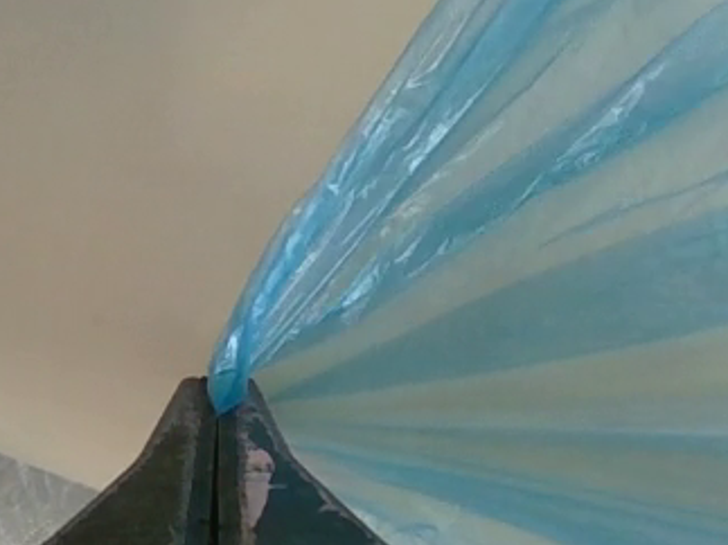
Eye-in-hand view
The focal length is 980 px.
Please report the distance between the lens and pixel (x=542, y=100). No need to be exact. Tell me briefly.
Depth: 144 mm.

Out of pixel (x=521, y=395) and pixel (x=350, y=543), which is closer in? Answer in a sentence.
Pretty sure it's pixel (x=350, y=543).

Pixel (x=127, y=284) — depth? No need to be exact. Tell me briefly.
Roughly 169 mm from the viewpoint.

